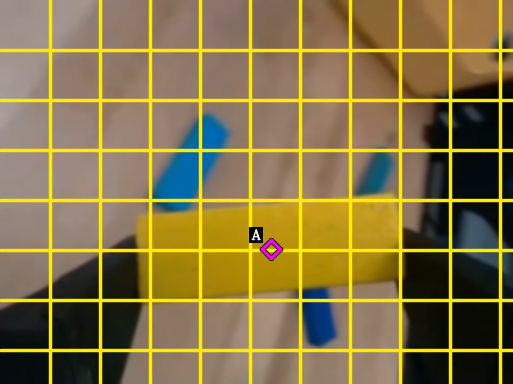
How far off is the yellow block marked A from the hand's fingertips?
roughly 16 mm
